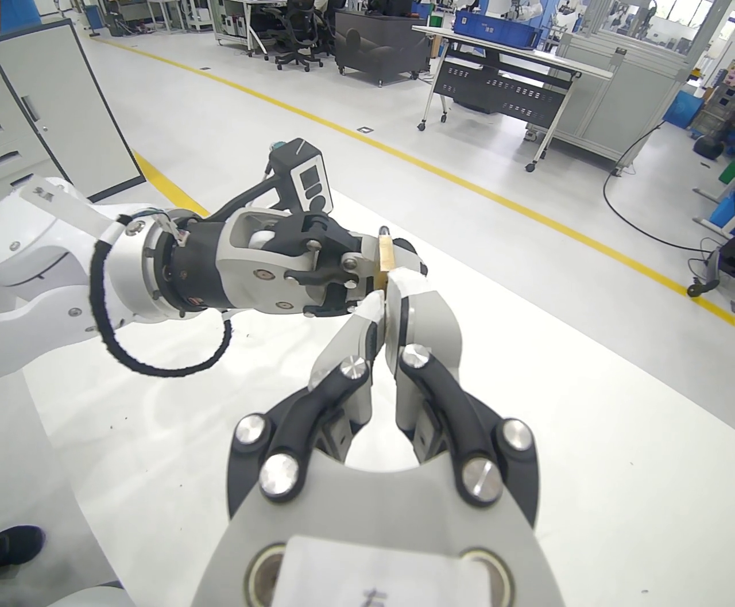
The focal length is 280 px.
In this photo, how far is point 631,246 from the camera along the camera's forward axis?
159.8 cm

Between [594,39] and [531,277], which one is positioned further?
[594,39]

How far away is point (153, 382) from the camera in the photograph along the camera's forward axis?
344 mm

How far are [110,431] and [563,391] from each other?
578 mm

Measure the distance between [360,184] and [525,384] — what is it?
5.779 ft

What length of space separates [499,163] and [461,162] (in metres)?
0.322

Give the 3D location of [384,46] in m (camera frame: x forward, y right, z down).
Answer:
(3.135, 0.226, -2.829)

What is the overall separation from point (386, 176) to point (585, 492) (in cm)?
198.2

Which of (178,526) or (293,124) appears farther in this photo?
(293,124)

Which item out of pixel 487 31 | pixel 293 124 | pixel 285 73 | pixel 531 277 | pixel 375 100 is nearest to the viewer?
pixel 531 277

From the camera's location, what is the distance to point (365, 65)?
3.391 meters

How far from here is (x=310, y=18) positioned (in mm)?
3705

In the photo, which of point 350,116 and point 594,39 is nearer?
point 594,39

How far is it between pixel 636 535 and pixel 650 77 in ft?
9.475

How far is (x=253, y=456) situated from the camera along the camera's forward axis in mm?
69

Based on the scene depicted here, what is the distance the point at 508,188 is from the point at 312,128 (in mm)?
1749

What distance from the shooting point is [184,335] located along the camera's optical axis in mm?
387

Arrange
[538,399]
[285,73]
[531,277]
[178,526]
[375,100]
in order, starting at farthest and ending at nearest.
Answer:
[285,73] > [375,100] > [531,277] > [538,399] > [178,526]

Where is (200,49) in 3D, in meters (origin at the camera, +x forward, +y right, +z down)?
(4.290, -2.737, -3.938)

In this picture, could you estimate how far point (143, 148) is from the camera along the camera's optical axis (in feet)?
6.790

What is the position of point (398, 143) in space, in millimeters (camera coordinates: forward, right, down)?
(2340, 287, -1227)

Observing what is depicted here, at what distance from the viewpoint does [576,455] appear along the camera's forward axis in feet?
1.017

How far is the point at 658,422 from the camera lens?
1.086 ft
